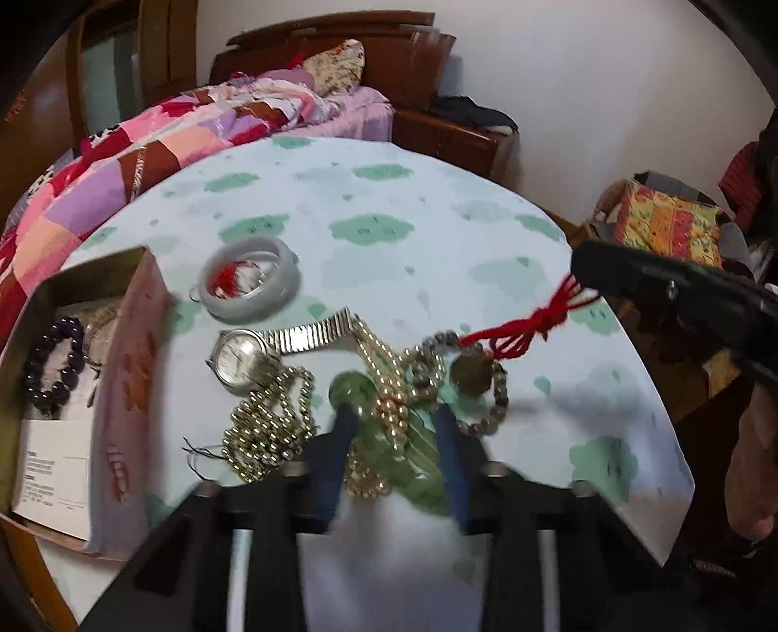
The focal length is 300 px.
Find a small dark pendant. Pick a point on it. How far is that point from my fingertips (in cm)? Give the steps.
Where the fingertips would meet: at (391, 412), depth ≈ 13.1 cm
Small dark pendant: at (471, 372), depth ≈ 14.6 cm
Forward = object depth - fingertip depth = 14.6 - 13.1 = 1.5 cm
Right of the fingertips ≈ 4.0 cm
Down from the fingertips ≈ -1.6 cm
Distance = √(forward² + right² + down²) = √(1.5² + 4.0² + (-1.6)²) = 4.6 cm
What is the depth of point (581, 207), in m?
1.34
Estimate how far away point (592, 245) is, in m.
0.08
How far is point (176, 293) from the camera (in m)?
0.19
